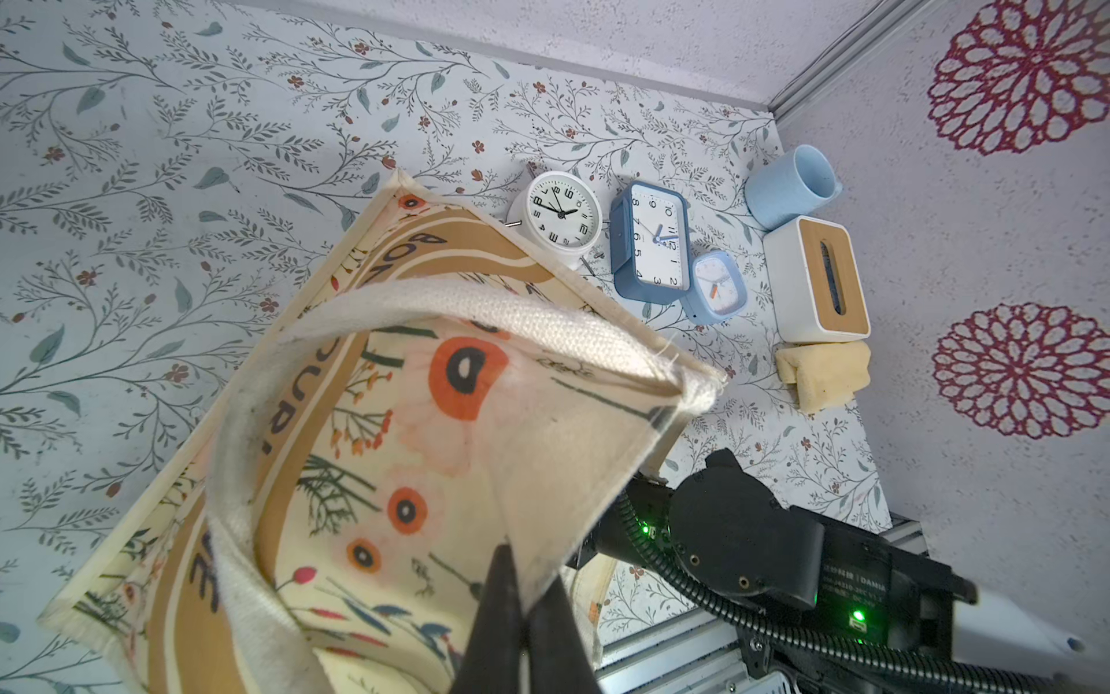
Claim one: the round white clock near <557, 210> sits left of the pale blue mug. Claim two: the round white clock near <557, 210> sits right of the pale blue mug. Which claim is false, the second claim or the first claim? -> The second claim.
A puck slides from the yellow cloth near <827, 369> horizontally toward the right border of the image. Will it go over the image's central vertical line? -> No.
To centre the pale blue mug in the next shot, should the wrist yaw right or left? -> Right.
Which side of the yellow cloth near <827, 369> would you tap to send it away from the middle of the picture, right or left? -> Left.
